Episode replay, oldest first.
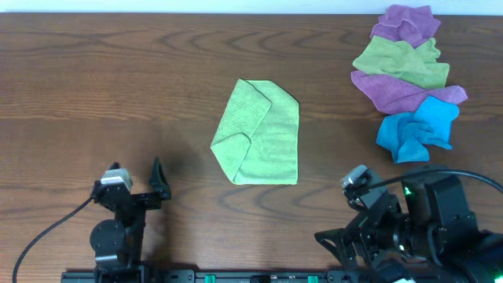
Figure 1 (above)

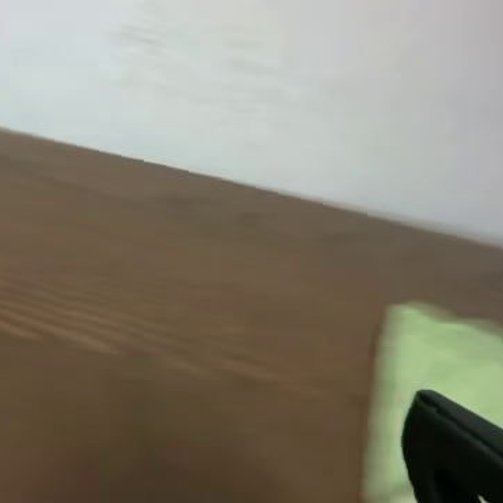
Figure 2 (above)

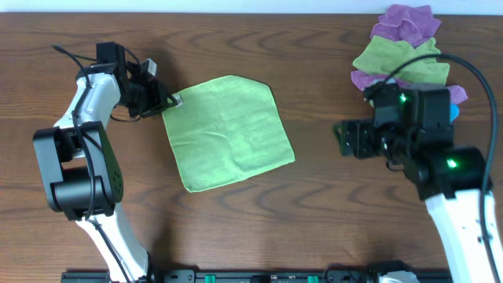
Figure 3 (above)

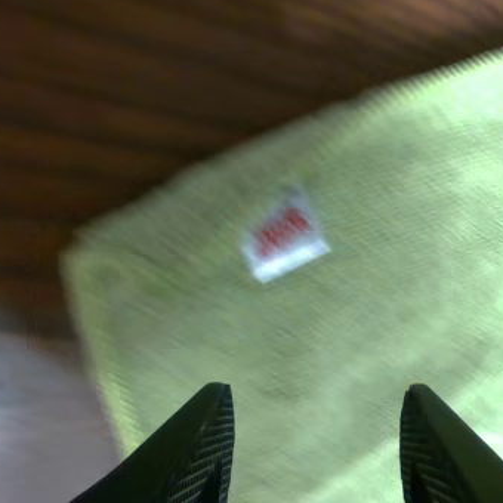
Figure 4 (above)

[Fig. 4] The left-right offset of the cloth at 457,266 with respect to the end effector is 0.054 m to the right.
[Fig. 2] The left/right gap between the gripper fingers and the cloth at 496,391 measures 0.257 m to the right.
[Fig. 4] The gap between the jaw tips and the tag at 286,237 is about 0.054 m.
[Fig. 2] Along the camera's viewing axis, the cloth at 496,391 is 0.380 m out.
